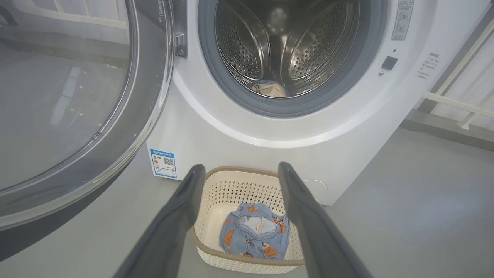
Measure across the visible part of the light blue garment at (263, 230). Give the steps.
Actual span ~ 18.1 cm
Edges: (223, 225), (289, 234)
Apparent span = sqrt((289 - 223)**2 + (234 - 225)**2) = 67 px
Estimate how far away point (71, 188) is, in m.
0.15
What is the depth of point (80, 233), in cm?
43.2
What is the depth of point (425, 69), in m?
0.34
